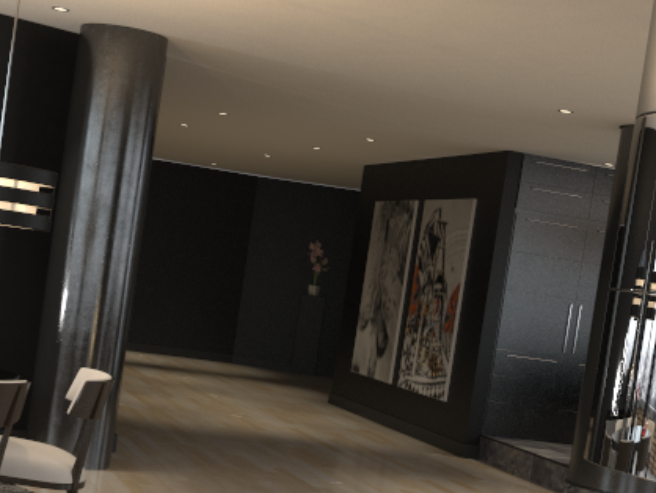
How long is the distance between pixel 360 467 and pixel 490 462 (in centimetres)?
187

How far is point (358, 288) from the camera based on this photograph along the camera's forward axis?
50.5 feet

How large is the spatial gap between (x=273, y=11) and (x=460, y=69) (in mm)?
1501

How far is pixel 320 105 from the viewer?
1105cm

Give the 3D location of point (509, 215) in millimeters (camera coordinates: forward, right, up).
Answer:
(12293, 1588, 261)

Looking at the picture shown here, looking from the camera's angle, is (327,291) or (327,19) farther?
(327,291)

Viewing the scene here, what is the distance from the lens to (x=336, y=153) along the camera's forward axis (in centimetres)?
1486

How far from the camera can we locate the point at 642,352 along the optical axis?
178 inches

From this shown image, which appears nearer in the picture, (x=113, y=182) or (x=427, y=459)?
(x=113, y=182)

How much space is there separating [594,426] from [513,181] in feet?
25.3

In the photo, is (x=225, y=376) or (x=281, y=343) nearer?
(x=225, y=376)

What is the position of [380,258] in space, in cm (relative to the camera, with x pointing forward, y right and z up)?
(1479, 56, -13)

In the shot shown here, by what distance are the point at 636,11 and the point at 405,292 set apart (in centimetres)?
799

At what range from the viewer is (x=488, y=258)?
40.5 ft

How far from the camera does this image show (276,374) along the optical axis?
1909 cm

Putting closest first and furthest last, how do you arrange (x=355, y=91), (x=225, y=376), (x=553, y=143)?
(x=355, y=91) < (x=553, y=143) < (x=225, y=376)

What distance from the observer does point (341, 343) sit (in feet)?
51.4

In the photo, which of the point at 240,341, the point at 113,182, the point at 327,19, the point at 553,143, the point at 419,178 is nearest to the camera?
the point at 327,19

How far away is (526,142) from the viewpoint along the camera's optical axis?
37.9 ft

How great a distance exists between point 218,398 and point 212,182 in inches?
235

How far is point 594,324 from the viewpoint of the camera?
32.0 feet

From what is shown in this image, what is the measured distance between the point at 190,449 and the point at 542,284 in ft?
12.7

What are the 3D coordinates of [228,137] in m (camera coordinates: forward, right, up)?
(14.80, -1.06, 1.15)
